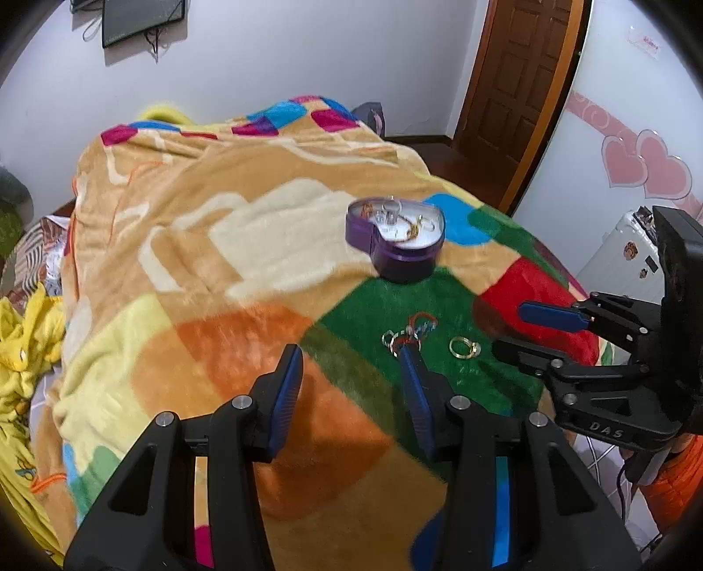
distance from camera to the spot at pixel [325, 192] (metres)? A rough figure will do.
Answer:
The spot at pixel [325, 192] sits about 0.32 metres away.
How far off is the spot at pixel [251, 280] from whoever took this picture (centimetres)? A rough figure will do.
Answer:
Maybe 22 centimetres.
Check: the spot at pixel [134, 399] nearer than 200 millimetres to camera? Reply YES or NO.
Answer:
YES
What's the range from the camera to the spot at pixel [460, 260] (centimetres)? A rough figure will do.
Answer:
26 centimetres.
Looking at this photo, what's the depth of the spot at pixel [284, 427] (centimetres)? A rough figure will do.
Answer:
It's roughly 8 centimetres from the lens.
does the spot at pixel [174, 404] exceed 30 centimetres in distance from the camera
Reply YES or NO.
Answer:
NO
